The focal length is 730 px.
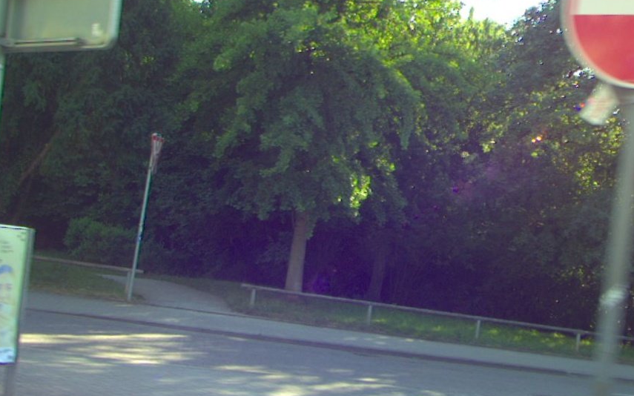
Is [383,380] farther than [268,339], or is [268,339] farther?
[268,339]

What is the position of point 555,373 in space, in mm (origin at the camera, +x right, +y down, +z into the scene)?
(4651, 3277, 13743)

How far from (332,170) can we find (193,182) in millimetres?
10129

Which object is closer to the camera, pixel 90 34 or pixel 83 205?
pixel 90 34

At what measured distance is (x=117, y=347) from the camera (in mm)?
9629

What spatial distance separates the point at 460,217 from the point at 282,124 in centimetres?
1074

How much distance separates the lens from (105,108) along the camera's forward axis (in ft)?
47.8

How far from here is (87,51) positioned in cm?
441

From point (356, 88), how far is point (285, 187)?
2.59 metres

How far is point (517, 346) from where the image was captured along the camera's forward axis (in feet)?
51.9

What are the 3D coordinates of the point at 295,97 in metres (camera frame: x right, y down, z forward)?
(-0.42, -1.94, 15.14)

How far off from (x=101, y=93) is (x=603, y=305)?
18.7 m

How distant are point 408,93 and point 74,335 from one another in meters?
7.11

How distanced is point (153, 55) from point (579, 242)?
37.9 ft

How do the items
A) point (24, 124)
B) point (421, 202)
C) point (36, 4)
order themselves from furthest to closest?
point (421, 202), point (24, 124), point (36, 4)

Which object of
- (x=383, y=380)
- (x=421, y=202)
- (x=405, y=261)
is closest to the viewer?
(x=383, y=380)

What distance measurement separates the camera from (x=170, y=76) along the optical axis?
52.1 feet

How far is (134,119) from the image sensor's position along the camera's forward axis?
49.8ft

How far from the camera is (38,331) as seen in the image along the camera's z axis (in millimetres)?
10145

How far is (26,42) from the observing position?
4761 millimetres

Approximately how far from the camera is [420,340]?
15.2 m

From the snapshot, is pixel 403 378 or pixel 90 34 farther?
pixel 403 378

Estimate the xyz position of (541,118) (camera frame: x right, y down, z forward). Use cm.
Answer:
(506, -171, 1628)
